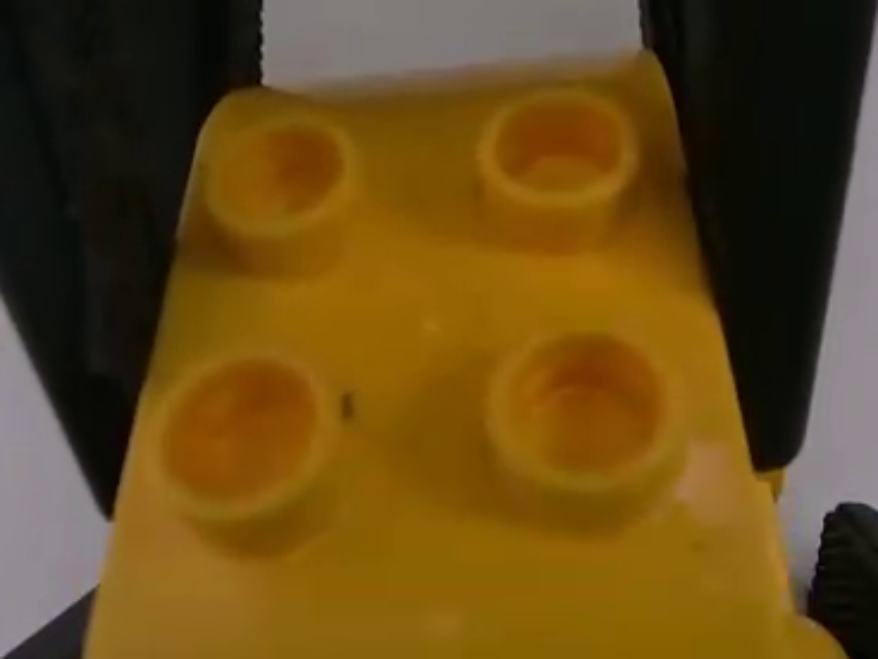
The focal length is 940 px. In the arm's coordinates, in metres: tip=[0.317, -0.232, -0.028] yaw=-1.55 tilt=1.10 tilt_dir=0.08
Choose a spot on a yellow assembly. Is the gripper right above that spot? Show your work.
Yellow assembly: at (433, 602)
Going straight down, the gripper lands at: (526, 564)
Offset right in the picture: about 0.002 m
Offset up in the picture: about -0.017 m
Picture right, in the arm's axes = (cos(yaw), sin(yaw)) = (cos(-1.55), sin(-1.55)) = (0.021, -1.000)
Picture up, in the arm's axes = (-sin(yaw), cos(yaw)) = (1.000, 0.021)
Move = offset right * picture right + offset up * picture up = 0.002 * (0.021, -1.000) + (-0.017) * (1.000, 0.021) = (-0.017, -0.002) m
Target = tip + move = (0.317, -0.232) + (-0.017, -0.002) = (0.300, -0.234) m
Distance to move = sqrt((-0.017)^2 + (-0.002)^2) = 0.017 m
Lined up (within 0.02 m)? 0.017 < 0.02, so yes
